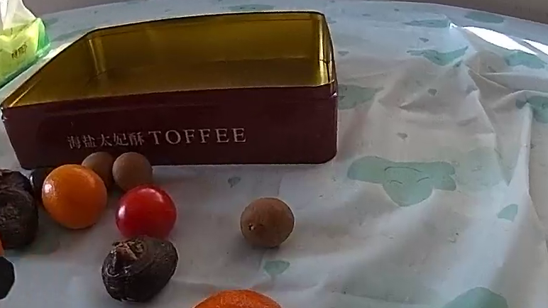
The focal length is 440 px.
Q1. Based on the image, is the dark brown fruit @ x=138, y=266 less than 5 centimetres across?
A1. yes

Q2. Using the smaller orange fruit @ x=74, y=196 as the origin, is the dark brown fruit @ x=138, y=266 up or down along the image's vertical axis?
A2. down

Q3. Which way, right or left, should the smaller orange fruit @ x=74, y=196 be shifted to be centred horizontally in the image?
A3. right

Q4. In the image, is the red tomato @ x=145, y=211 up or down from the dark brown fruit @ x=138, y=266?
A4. up

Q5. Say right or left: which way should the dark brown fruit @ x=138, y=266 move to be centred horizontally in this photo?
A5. right

